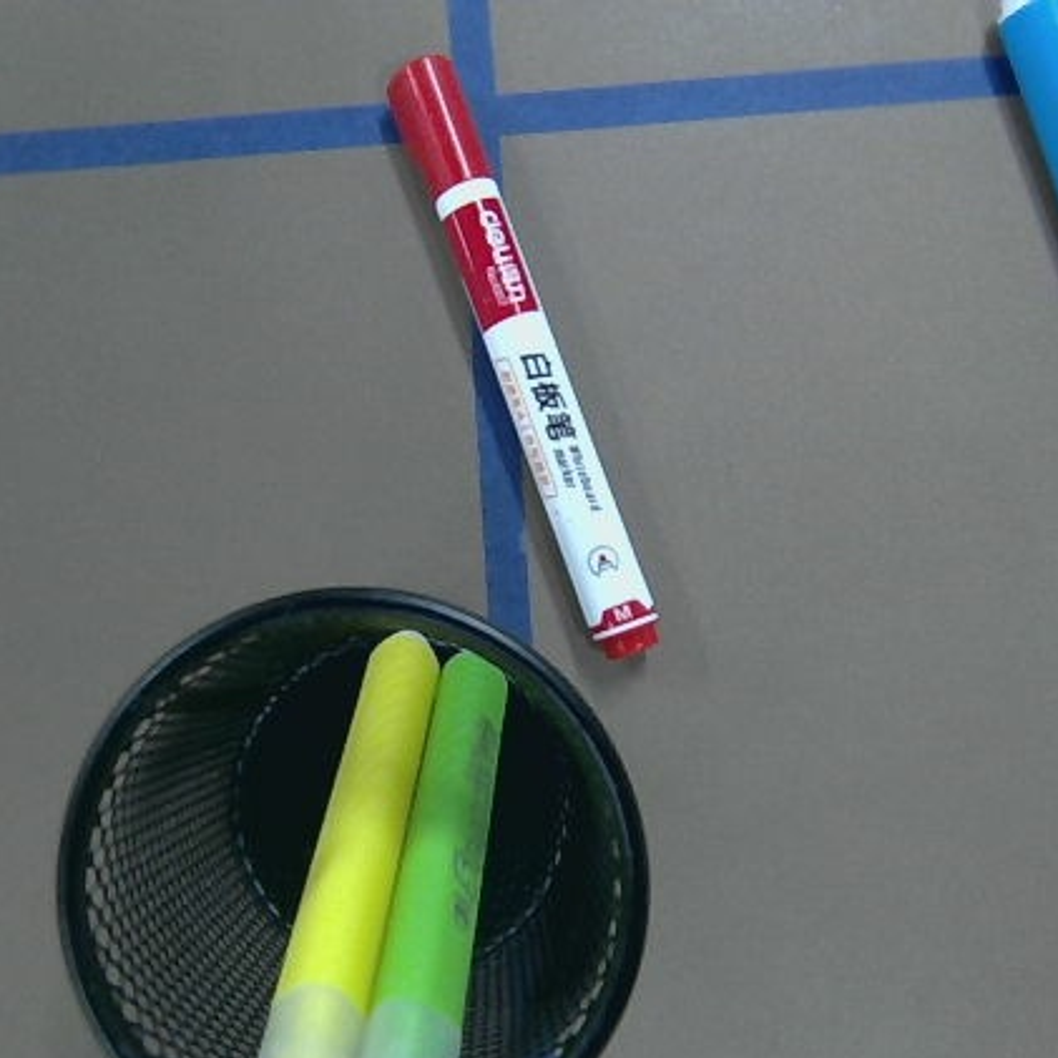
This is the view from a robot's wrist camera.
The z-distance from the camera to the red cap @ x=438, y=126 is 265mm.
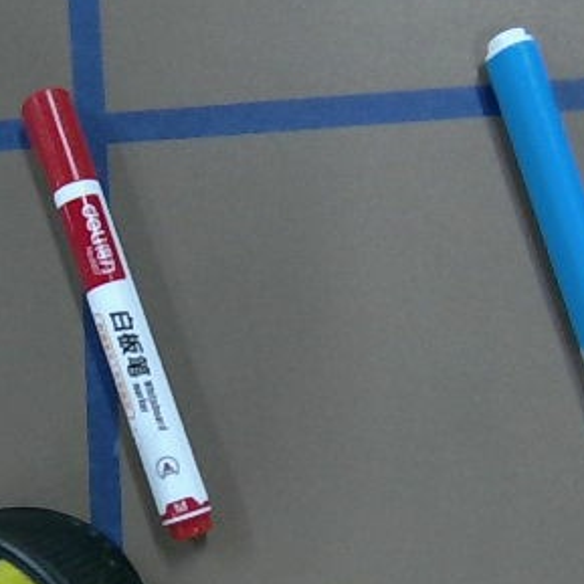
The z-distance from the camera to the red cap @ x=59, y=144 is 276mm.
